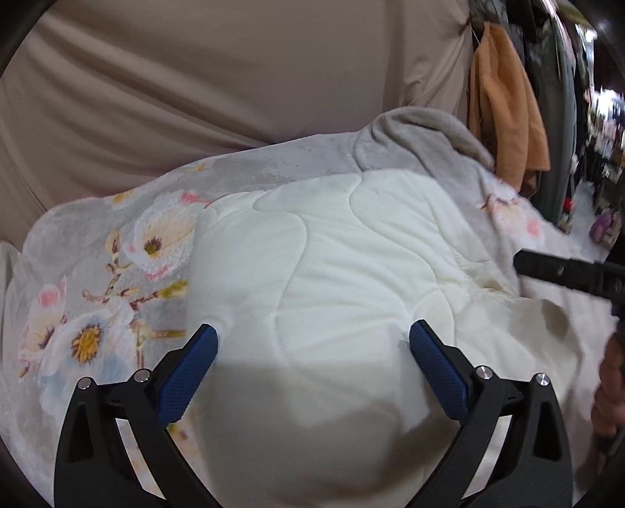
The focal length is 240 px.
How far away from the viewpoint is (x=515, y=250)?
291 mm

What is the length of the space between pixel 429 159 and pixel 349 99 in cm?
25.3

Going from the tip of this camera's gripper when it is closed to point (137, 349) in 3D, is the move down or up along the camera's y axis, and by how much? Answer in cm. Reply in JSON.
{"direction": "down", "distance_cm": 5.9}

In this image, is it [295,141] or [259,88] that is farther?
[295,141]

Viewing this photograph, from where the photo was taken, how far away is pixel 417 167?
1.462 feet

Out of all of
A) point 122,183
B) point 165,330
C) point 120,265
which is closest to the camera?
point 165,330

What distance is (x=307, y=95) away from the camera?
18.47 inches

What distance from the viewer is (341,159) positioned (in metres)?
0.463

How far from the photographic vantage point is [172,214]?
0.341 metres

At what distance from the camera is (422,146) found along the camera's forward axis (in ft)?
1.519

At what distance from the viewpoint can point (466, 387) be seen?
0.205 feet

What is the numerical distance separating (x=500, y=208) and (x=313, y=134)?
1.518 feet

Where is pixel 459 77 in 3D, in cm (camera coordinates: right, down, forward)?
(44.7, -53.7, 47.1)

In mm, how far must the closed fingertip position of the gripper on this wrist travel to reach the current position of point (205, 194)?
322

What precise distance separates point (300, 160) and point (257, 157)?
89 millimetres

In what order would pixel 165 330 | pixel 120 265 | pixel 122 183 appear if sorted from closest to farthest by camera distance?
pixel 165 330 < pixel 120 265 < pixel 122 183

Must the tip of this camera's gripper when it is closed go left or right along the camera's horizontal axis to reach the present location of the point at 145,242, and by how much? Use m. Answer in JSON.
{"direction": "left", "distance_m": 0.258}

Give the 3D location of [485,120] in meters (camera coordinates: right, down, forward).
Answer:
(0.519, -0.402, 0.494)

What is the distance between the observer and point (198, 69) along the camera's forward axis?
0.324 metres

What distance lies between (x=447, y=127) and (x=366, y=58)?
0.264 m

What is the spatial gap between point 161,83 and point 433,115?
23.64 inches

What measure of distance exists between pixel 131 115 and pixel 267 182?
0.338 metres

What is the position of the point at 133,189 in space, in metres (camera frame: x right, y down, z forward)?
(-0.401, -0.149, 0.422)

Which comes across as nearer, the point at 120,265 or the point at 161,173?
the point at 120,265

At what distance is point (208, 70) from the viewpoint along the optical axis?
0.336m

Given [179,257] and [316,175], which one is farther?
[316,175]

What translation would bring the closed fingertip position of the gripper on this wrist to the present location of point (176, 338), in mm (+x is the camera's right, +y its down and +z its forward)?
(-130, 45, 69)
